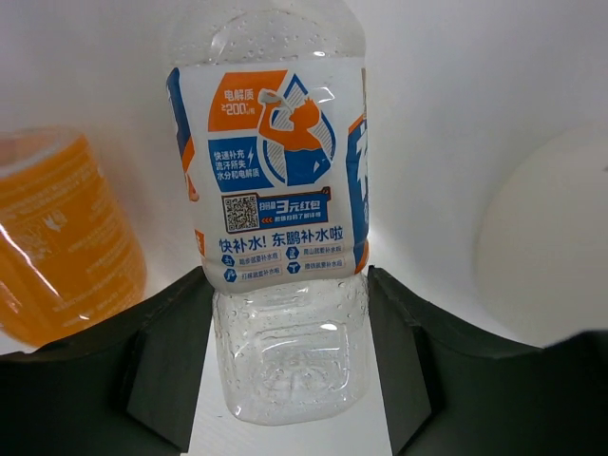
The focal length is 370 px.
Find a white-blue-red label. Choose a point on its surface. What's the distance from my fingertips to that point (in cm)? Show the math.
Where the fingertips would meet: at (290, 274), depth ≈ 14.9 cm
White-blue-red label: at (273, 135), depth ≈ 11.5 cm
Forward = object depth - fingertip depth = 11.5 - 14.9 = -3.4 cm
Right of the fingertips ≈ -0.4 cm
Down from the fingertips ≈ -4.7 cm
Distance = √(forward² + right² + down²) = √((-3.4)² + (-0.4)² + (-4.7)²) = 5.8 cm
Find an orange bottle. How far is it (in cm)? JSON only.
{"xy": [72, 265], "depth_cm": 13.3}
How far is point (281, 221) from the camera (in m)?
0.125
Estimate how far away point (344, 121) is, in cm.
11.8
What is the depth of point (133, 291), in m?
0.158
